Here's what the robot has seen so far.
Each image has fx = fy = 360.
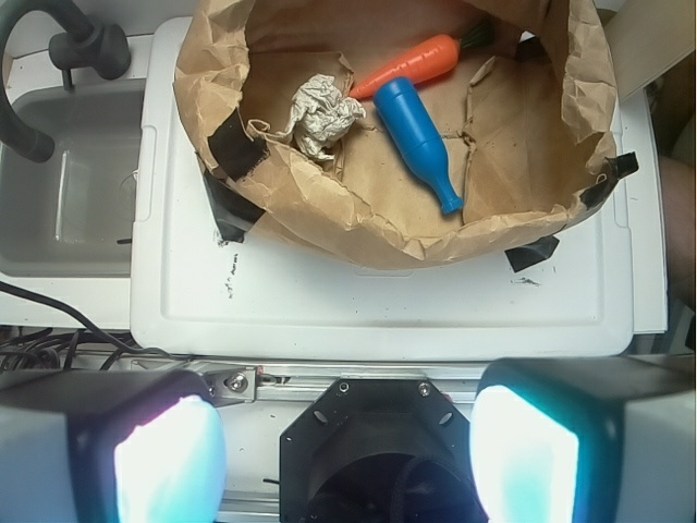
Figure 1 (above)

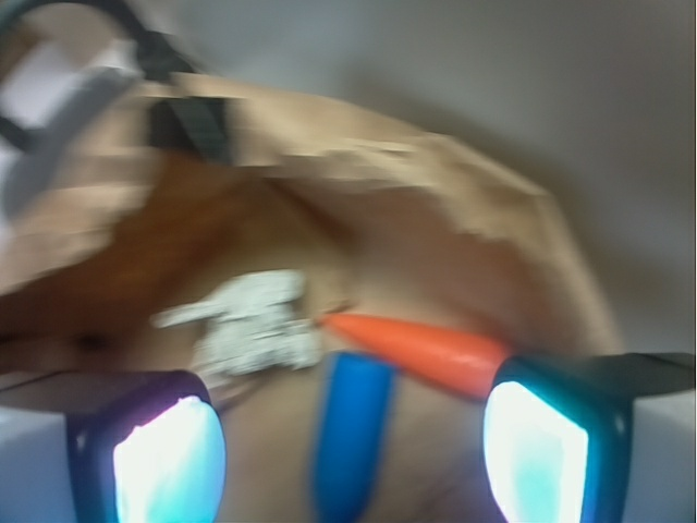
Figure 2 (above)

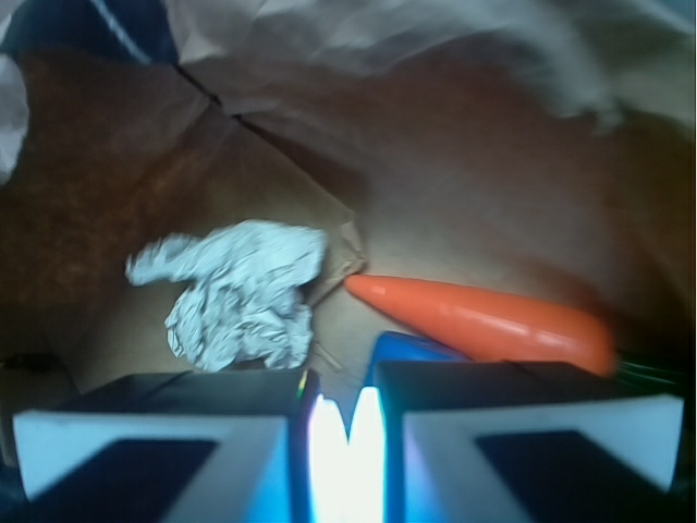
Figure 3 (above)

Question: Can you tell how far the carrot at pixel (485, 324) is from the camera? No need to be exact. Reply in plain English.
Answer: Relative to the camera, the carrot at pixel (485, 324) sits at a depth of 5 in.

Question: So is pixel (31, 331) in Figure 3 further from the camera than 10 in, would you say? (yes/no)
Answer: no

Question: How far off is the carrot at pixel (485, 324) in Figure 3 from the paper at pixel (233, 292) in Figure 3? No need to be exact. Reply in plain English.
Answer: A straight line from the paper at pixel (233, 292) in Figure 3 to the carrot at pixel (485, 324) in Figure 3 would be 3 in long.

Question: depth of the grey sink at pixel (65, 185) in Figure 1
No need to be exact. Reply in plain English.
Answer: Seen from the camera, the grey sink at pixel (65, 185) in Figure 1 lies at a depth of 14 in.

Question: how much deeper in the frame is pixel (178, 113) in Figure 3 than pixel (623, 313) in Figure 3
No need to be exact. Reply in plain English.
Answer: Relative to pixel (623, 313) in Figure 3, pixel (178, 113) in Figure 3 is further back by 1 in.

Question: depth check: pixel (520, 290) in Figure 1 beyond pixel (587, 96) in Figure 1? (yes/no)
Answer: yes

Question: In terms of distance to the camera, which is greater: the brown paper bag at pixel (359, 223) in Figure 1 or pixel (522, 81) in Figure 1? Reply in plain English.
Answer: Looking at the brown paper bag at pixel (359, 223) in Figure 1 and pixel (522, 81) in Figure 1, the one further back is pixel (522, 81) in Figure 1.

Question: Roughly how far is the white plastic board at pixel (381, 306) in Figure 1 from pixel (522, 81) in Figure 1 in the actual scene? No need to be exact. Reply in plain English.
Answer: In the real scene, the white plastic board at pixel (381, 306) in Figure 1 and pixel (522, 81) in Figure 1 are separated by 9 in, point to point.

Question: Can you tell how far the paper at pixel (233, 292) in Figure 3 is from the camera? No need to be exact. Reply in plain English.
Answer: The camera sees the paper at pixel (233, 292) in Figure 3 at a depth of 5 in.

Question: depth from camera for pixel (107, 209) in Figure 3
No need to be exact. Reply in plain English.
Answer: The camera is separated from pixel (107, 209) in Figure 3 by 6 in.

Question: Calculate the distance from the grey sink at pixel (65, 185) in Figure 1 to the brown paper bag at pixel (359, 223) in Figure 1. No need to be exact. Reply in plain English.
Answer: The distance from the grey sink at pixel (65, 185) in Figure 1 to the brown paper bag at pixel (359, 223) in Figure 1 is 15 in.

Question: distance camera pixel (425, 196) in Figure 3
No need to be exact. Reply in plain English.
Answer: The distance between the camera and pixel (425, 196) in Figure 3 comes out to 6 in.

